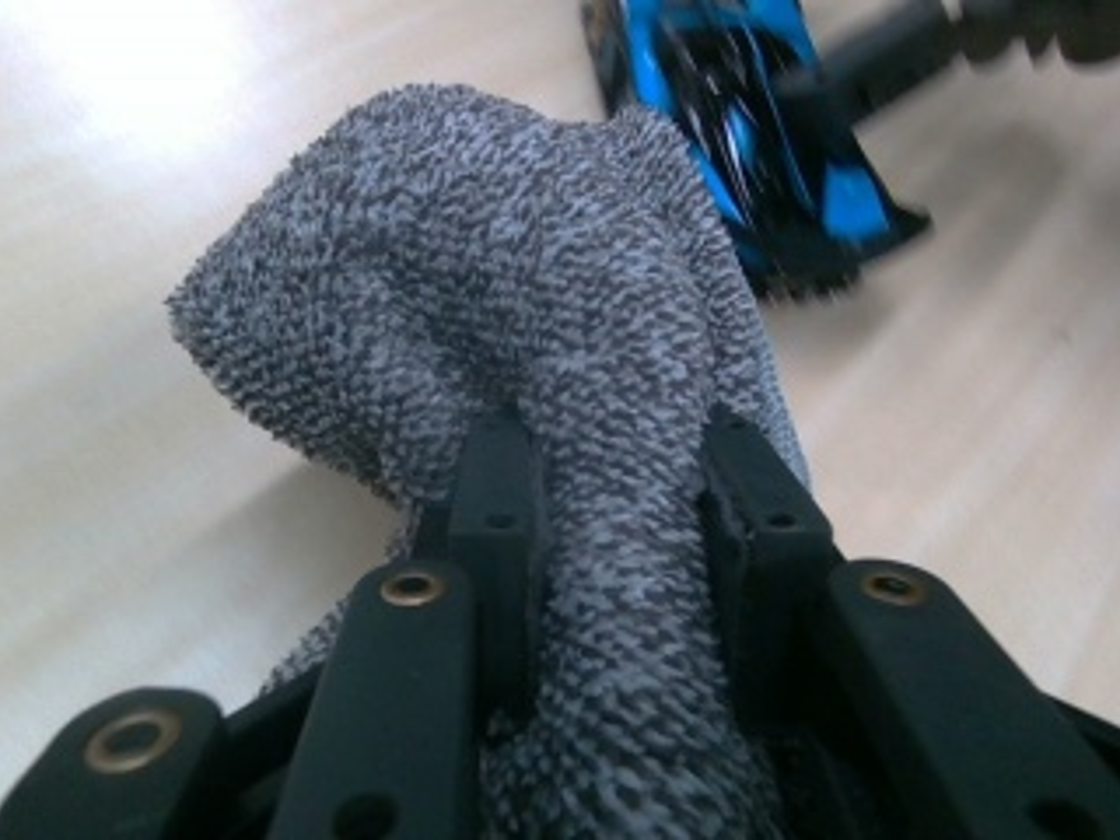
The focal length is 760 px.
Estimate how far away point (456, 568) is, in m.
0.068
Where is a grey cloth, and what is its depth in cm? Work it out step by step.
Pixel: (477, 264)
Endpoints: (351, 116), (762, 759)
Span in pixels = √((762 - 351)² + (759 - 116)²) = 763 px
True span ≈ 8.7 cm
Depth = focal length × true span / span in pixels = 760 × 8.7 / 763 = 8.7 cm
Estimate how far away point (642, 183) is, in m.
0.102
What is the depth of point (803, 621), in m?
0.069
